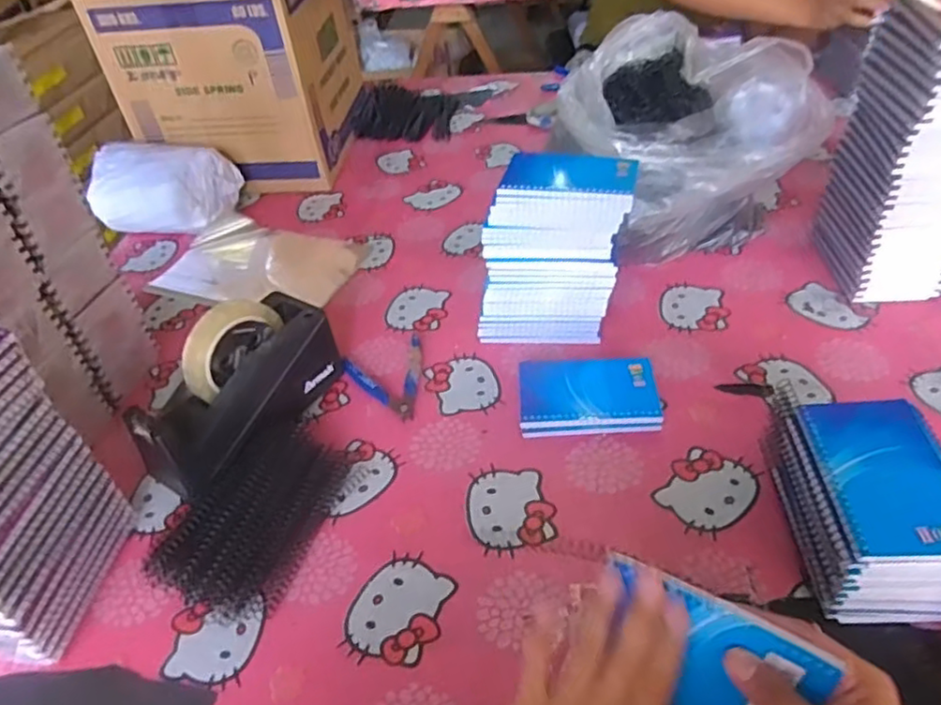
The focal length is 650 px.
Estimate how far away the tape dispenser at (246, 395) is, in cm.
61.7
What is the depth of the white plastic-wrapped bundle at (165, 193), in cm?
93.9
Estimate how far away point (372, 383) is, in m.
0.673
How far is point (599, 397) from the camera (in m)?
0.619
